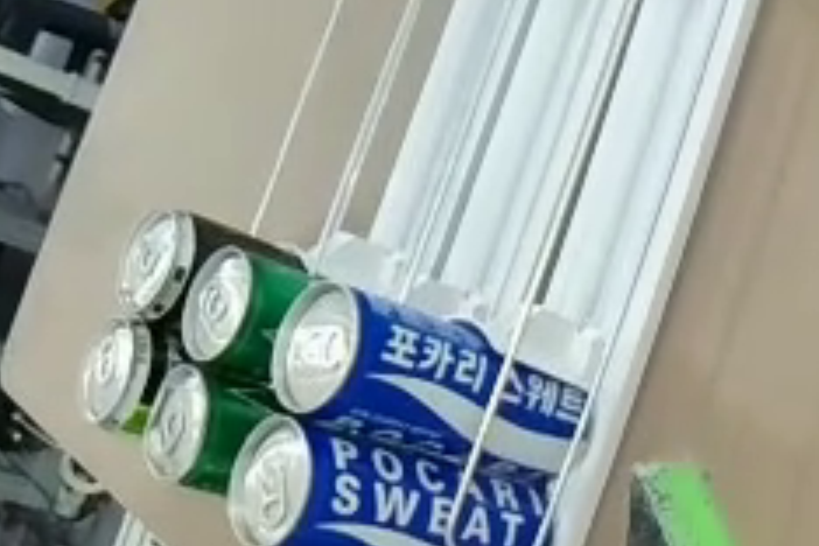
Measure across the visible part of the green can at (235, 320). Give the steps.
Real span ≈ 5.3 cm
Opposite edges: (215, 373), (262, 256)
Span in the image = √((262 − 215)² + (373 − 256)²) = 126 px
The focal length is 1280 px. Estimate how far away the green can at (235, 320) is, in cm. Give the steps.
Distance = focal length × real span / span in the image = 1280 × 5.3 / 126 = 53.8 cm
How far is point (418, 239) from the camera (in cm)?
67.1
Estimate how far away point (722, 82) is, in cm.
53.9
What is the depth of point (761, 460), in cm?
46.7
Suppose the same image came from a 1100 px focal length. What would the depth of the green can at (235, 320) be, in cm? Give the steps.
Distance = focal length × real span / span in the image = 1100 × 5.3 / 126 = 46.3 cm
